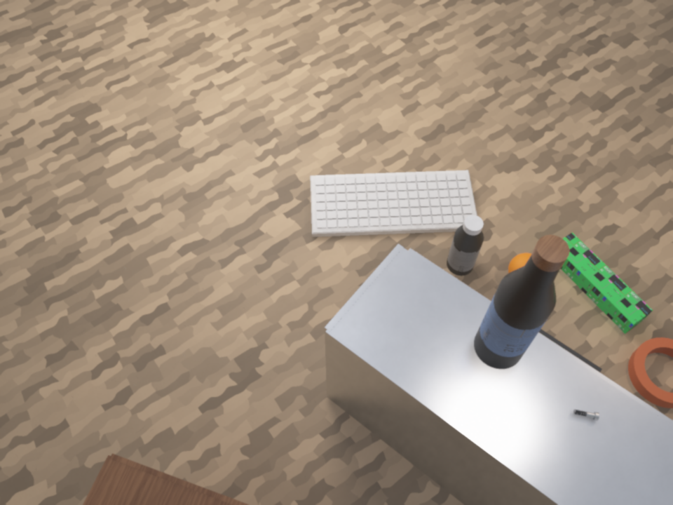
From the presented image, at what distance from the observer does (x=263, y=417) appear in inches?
39.71

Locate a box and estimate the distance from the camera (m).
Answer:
(603,286), 1.085 m

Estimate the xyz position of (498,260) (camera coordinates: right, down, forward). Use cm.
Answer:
(28.5, 1.4, 115.3)

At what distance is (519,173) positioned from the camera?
4.106ft

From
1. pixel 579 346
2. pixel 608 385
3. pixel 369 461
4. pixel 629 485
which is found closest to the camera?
pixel 629 485

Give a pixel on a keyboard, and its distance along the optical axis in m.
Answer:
(390,203), 1.195 m

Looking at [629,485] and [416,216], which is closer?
[629,485]

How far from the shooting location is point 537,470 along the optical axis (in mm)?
722

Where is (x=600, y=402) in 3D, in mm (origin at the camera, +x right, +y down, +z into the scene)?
(308, 175, 762)

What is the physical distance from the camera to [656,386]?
1011 millimetres

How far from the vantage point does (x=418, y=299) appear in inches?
32.66

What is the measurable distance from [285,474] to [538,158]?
757 millimetres

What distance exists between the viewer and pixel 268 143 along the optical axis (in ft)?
4.223

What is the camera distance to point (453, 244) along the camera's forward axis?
3.549 feet

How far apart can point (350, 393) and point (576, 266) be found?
1.510ft

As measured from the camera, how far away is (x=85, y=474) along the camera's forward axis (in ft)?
3.164

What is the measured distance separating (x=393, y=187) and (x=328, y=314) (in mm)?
279

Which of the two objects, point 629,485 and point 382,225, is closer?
point 629,485

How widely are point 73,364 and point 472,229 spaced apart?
676 millimetres
